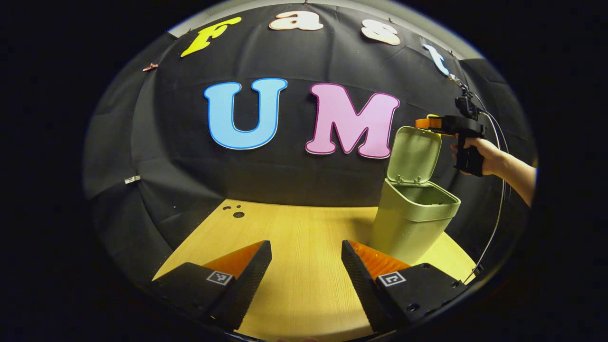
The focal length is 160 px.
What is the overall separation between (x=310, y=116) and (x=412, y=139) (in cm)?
34.7

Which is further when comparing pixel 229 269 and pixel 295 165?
pixel 295 165

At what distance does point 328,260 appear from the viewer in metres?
0.406

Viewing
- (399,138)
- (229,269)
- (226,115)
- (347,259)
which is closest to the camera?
(229,269)

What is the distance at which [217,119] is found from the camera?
0.462 meters

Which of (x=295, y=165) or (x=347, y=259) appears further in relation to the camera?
(x=295, y=165)

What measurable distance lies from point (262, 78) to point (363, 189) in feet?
2.118

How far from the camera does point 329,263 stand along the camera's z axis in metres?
0.390

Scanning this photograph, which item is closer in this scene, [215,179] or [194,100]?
[194,100]

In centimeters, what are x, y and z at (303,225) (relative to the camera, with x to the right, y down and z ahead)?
(-0.7, 22.9, 58.3)

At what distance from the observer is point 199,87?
392 millimetres

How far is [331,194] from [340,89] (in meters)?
0.484

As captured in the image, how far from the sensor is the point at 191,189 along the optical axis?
593mm

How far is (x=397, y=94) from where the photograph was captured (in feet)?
1.439

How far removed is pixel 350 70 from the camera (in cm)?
40.6

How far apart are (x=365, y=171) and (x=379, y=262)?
0.545 meters

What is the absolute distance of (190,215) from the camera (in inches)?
23.62

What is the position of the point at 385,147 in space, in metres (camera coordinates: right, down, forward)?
(0.321, -0.124, 0.538)

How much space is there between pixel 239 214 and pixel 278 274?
37.2 cm

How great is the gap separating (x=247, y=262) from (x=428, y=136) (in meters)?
0.562

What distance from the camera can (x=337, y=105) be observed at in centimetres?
46.7

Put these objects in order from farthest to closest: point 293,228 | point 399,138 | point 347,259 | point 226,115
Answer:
point 293,228 > point 226,115 > point 399,138 > point 347,259

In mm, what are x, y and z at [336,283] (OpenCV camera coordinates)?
(86, 340, 311)
